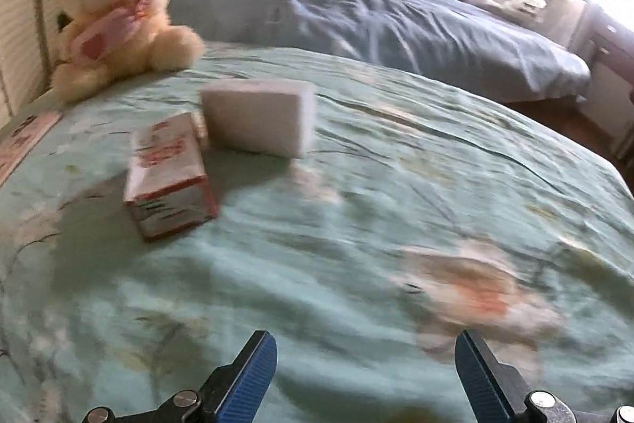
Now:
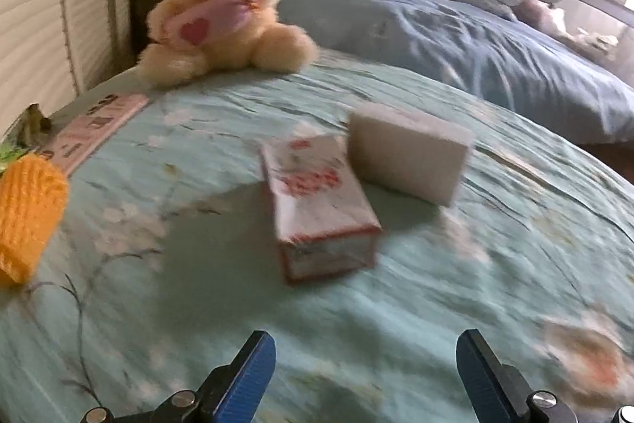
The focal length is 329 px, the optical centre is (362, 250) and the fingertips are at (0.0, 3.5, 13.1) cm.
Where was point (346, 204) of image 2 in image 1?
[183, 164]
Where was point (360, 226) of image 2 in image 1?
[188, 178]
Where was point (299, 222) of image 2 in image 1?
[144, 186]
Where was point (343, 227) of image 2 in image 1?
[175, 182]
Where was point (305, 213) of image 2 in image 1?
[151, 178]
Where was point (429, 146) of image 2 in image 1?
[264, 103]
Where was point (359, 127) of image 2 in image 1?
[209, 100]
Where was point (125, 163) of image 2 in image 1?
[38, 171]
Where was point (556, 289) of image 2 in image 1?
[423, 221]
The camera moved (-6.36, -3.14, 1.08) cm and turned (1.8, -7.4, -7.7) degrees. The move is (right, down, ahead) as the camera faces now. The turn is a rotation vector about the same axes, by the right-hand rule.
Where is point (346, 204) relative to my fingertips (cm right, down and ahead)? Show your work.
Same point in image 1: (183, 164)
Lens distortion: too large to triangulate
Estimated depth ≈ 15.9 cm
Right of the camera = (x - centre x) * depth / focal length = (346 - 362) * 15.9 / 329 = -0.8 cm
Down from the camera = (y - centre y) * depth / focal length = (204 - 250) * 15.9 / 329 = -2.2 cm
Offset = (right, down, depth) - fingertips = (-0.8, -2.2, 15.9) - (0.0, 3.5, 13.1) = (-0.8, -5.7, 2.8) cm
Is that point where the fingertips would close? no
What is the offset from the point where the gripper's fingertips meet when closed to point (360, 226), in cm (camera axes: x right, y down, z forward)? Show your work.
Same point in image 1: (188, 178)
Lens distortion: too large to triangulate
Estimated depth ≈ 15.1 cm
Right of the camera = (x - centre x) * depth / focal length = (360 - 362) * 15.1 / 329 = -0.1 cm
Down from the camera = (y - centre y) * depth / focal length = (226 - 250) * 15.1 / 329 = -1.1 cm
Offset = (right, down, depth) - fingertips = (-0.1, -1.1, 15.1) - (0.0, 3.5, 13.1) = (-0.1, -4.6, 2.0) cm
Is that point where the fingertips would close? no
